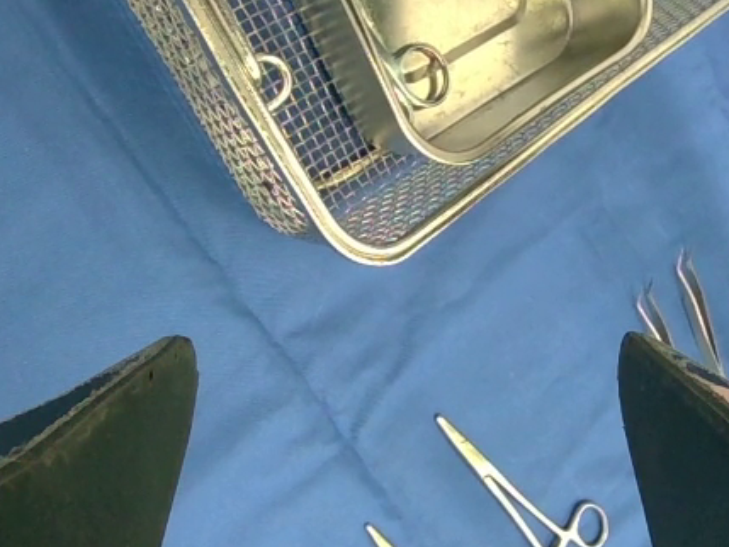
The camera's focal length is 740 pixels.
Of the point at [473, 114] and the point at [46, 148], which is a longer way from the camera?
point at [473, 114]
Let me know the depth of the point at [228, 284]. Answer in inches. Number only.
11.3
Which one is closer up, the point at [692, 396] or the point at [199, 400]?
point at [692, 396]
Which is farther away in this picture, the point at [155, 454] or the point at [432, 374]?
point at [432, 374]
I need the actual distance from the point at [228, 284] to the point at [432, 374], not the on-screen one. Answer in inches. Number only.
4.2
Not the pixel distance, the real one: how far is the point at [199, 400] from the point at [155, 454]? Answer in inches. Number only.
6.4
